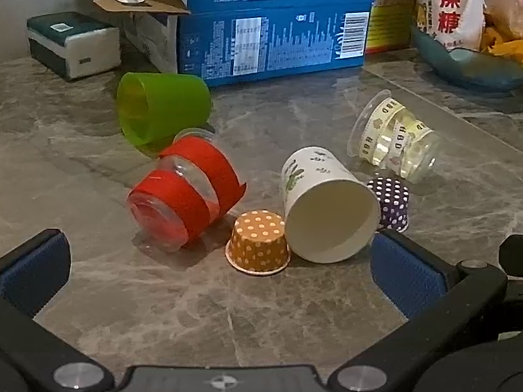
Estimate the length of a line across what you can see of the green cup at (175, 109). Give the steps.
Real size ≈ 10.0 cm
Opposite edges: (117, 109), (211, 109)
Size in pixels = 211 - 117 = 94 px
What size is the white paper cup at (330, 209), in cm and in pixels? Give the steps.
Real size ≈ 9.0 cm
Opposite edges: (325, 149), (336, 262)
Size in pixels = sqrt((336 - 325)^2 + (262 - 149)^2) = 114 px
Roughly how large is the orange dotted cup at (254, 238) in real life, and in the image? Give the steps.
Real size ≈ 4.9 cm
Opposite edges: (249, 211), (262, 275)
Size in pixels = sqrt((262 - 249)^2 + (275 - 211)^2) = 65 px
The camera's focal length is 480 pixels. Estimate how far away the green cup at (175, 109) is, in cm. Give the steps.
Distance = focal length * real size / size in pixels = 480 * 10.0 / 94 = 51.1 cm
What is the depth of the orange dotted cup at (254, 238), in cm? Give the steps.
Distance = focal length * real size / size in pixels = 480 * 4.9 / 65 = 36.2 cm
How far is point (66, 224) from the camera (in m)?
0.379
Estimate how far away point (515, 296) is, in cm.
8.0
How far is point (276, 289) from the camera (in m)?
0.325
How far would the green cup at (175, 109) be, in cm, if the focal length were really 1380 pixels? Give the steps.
Distance = focal length * real size / size in pixels = 1380 * 10.0 / 94 = 146.8 cm
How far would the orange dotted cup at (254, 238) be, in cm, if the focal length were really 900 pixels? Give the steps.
Distance = focal length * real size / size in pixels = 900 * 4.9 / 65 = 67.8 cm
